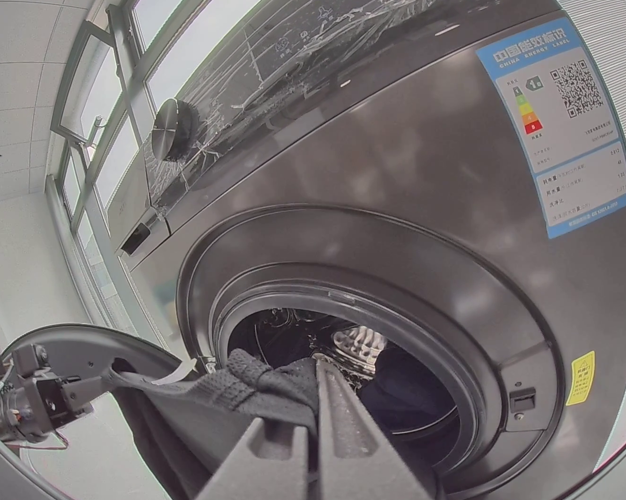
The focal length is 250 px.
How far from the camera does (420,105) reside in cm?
11.3

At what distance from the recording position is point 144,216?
25.3 centimetres

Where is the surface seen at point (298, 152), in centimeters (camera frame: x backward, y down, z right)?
(-15.3, -6.4, -1.0)

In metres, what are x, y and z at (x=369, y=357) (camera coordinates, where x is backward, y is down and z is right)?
(-0.566, 0.262, 0.136)

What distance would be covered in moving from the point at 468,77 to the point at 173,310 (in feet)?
1.301

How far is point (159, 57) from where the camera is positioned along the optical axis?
3.532 ft

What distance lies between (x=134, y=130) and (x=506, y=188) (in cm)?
174.3

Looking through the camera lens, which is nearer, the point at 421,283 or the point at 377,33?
the point at 377,33

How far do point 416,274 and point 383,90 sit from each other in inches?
4.49

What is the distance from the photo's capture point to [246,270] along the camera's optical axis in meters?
0.230

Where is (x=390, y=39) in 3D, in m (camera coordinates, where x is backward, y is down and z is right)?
(-0.103, -0.114, 0.043)

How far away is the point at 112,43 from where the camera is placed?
3.567 ft

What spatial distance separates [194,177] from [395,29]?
189 mm

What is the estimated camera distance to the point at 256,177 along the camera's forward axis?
0.173 m

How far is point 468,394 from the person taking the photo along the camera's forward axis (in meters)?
0.161

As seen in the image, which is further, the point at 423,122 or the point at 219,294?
the point at 219,294

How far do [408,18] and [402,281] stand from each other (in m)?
0.159

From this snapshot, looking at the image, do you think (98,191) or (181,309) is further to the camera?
(98,191)

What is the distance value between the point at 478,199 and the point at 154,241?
12.93 inches

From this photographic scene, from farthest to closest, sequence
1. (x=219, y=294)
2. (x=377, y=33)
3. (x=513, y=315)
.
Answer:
(x=219, y=294) > (x=513, y=315) > (x=377, y=33)

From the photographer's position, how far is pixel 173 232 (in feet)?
0.809

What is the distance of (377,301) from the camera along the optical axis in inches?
6.81

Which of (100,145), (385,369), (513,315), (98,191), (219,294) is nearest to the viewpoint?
(513,315)
